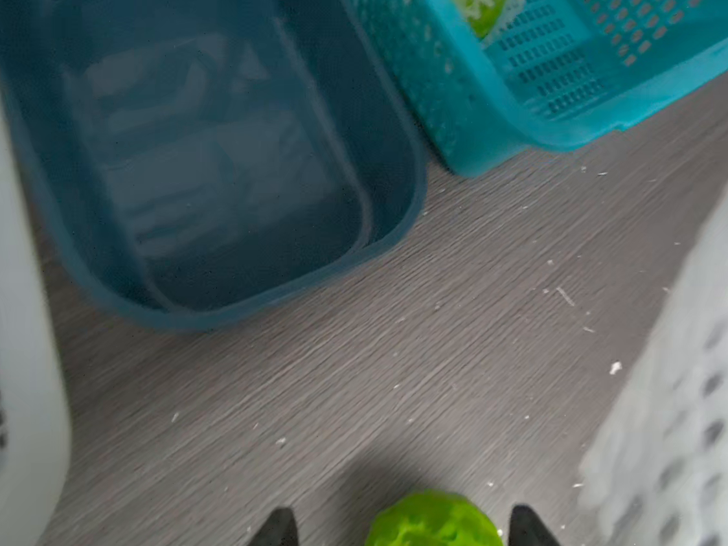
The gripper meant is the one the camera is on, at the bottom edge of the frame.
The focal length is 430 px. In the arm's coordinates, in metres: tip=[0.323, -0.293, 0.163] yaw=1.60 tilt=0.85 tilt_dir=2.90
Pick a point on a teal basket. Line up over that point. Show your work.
Teal basket: pixel (652, 6)
Going straight down, the gripper lands at: (315, 488)
Gap right in the image ≈ 0.239 m
Gap up in the image ≈ 0.325 m
Image right, in the arm's axes = (cos(yaw), sin(yaw)) = (cos(1.60), sin(1.60)) = (-0.029, 1.000)
Image up, in the arm's axes = (-sin(yaw), cos(yaw)) = (-1.000, -0.029)
Move = gap right * image right + gap up * image up = 0.239 * (-0.029, 1.000) + 0.325 * (-1.000, -0.029) = (-0.332, 0.230) m
Target = tip + move = (0.323, -0.293) + (-0.332, 0.230) = (-0.009, -0.063) m
Distance to move = sqrt((-0.332)^2 + 0.230^2) = 0.404 m
Lined up already (within 0.02 m)? 0.404 >= 0.02, so no
